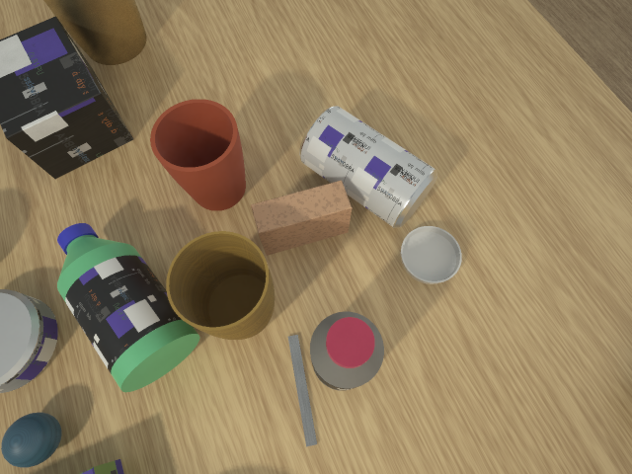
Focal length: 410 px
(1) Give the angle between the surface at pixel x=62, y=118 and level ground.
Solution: 90 deg.
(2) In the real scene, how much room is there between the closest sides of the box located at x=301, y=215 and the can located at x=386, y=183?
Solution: 0.2 inches.
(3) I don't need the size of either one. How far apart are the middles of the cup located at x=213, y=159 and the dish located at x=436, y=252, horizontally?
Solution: 8.9 inches.
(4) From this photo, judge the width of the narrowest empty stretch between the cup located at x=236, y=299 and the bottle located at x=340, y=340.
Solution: 1.6 inches.
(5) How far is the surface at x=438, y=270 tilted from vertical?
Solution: 90 deg.
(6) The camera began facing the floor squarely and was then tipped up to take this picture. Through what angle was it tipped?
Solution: 22 deg.
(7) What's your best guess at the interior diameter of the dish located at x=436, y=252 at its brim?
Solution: 2.1 inches.
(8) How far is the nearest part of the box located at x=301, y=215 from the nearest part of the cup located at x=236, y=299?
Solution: 0.7 inches.
